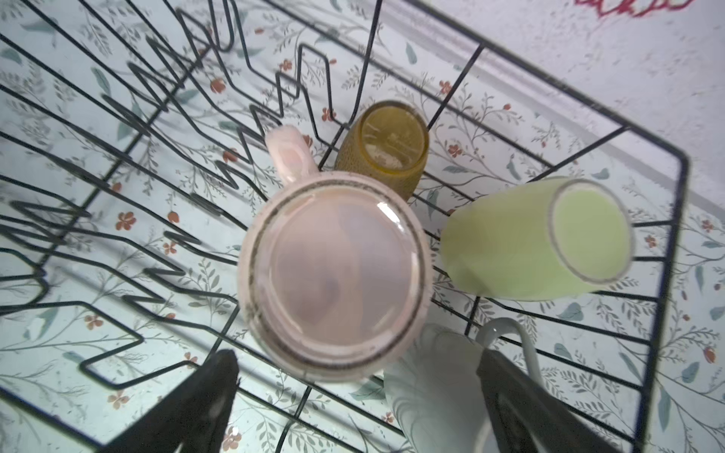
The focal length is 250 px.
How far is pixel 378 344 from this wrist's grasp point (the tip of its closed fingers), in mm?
12

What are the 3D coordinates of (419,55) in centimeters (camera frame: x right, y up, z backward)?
(7.2, 18.9, -30.9)

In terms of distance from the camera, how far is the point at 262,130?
261 mm

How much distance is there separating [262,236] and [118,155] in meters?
0.240

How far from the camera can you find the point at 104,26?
0.260 meters

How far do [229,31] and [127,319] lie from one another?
0.285 metres

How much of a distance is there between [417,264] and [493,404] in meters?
0.051

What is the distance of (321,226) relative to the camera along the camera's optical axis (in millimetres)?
105

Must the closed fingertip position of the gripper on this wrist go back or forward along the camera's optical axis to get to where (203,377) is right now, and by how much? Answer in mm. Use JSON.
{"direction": "back", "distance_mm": 18}

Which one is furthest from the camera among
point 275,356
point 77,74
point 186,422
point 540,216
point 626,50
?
point 626,50

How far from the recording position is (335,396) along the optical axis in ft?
0.729

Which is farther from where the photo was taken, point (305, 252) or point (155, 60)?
point (155, 60)

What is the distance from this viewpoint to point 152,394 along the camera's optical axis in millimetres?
206

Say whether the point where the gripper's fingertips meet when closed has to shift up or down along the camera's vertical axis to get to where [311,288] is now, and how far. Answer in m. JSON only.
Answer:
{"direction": "up", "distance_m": 0.025}

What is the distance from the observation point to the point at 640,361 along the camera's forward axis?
0.271 m

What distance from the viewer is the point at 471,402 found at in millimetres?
126

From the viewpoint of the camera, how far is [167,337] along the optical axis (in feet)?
0.704

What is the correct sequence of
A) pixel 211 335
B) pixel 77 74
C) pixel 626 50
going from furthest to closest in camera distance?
pixel 626 50 → pixel 77 74 → pixel 211 335

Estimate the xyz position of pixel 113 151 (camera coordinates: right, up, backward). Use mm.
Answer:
(-231, 61, -237)

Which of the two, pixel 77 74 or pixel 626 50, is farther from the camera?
pixel 626 50

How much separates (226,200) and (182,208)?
0.039m

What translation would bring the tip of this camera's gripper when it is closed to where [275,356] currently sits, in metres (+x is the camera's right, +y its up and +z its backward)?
(-0.031, 0.002, -0.002)

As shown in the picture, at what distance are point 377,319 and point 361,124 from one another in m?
0.113

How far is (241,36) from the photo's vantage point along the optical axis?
278mm

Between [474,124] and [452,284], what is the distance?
176mm

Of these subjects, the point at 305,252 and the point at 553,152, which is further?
the point at 553,152

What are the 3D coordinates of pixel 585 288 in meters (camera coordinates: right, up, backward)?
(0.124, -0.035, -0.139)
